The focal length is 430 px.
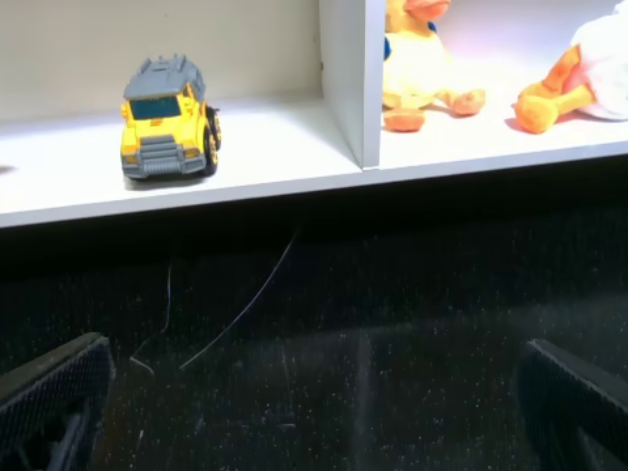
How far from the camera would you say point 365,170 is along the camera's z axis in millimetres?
302

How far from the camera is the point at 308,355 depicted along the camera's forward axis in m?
0.285

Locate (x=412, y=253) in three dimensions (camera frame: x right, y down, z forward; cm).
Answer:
(8.4, 1.5, 37.0)

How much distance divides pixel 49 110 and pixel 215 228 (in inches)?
8.68

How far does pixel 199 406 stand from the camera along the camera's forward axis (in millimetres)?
255

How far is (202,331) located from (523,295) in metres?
0.240

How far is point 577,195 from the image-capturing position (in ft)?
1.411

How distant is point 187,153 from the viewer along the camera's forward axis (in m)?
0.276

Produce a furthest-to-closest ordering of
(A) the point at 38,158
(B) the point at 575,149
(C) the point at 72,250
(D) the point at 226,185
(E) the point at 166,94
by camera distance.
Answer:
(C) the point at 72,250 > (A) the point at 38,158 > (B) the point at 575,149 > (D) the point at 226,185 > (E) the point at 166,94

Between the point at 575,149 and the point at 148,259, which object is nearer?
the point at 575,149

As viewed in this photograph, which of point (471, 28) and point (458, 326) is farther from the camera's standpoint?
point (471, 28)

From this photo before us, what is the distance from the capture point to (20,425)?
67 millimetres

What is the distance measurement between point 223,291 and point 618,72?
0.336 m

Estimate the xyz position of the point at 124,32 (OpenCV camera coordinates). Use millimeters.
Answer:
(-184, -198, 400)

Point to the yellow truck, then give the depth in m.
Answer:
(169, 119), 0.276 m

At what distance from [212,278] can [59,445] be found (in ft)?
0.896

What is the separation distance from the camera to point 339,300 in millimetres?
326

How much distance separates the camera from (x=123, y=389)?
0.873ft
